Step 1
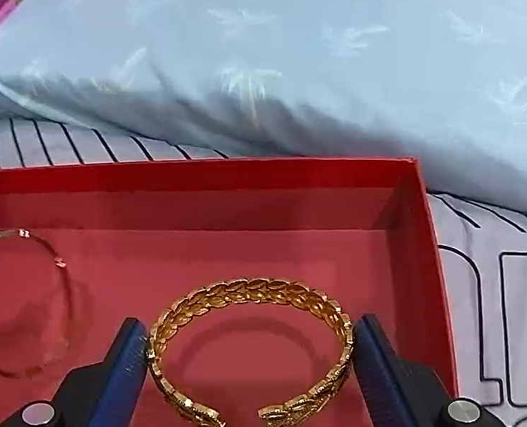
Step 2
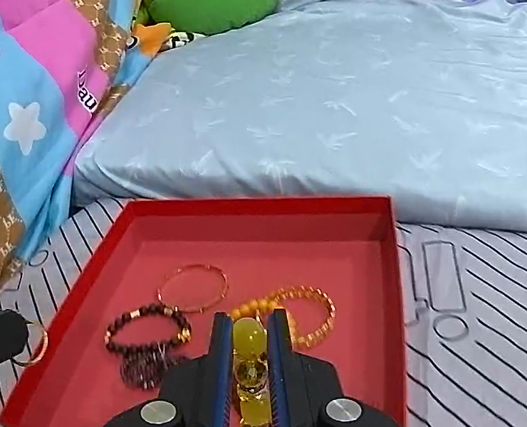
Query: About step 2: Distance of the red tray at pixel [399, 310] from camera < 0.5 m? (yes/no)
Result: Yes
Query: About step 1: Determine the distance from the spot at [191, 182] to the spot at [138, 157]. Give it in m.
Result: About 0.075 m, straight-line.
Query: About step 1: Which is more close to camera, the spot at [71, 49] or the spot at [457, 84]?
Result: That's the spot at [457, 84].
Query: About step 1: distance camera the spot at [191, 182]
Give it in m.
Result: 0.197 m or so.
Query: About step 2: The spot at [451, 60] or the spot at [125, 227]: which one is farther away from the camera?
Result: The spot at [451, 60] is further.
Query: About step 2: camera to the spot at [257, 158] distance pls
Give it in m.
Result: Approximately 0.453 m.
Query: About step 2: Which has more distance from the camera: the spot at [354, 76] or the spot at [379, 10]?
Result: The spot at [379, 10] is deeper.
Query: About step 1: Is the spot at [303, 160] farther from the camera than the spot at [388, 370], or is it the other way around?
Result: Probably the spot at [303, 160].
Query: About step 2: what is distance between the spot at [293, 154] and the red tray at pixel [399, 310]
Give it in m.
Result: Close to 0.230 m.
